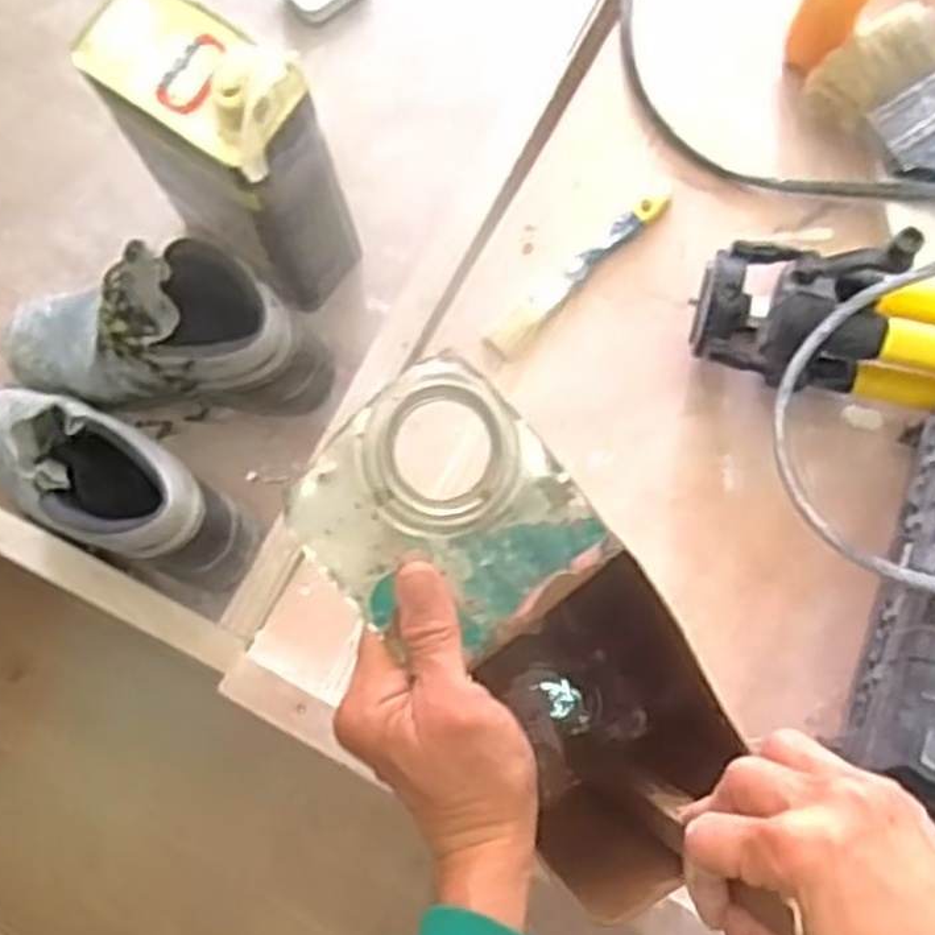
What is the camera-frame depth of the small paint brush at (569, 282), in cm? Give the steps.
Edges: (495, 357), (663, 193)
Real size parallel to the image plane: about 17.1 cm
Size in pixels = sqrt((663 - 495)^2 + (357 - 193)^2) = 235 px
Focal length: about 1000 px
Depth = focal length * real size / size in pixels = 1000 * 17.1 / 235 = 72.8 cm
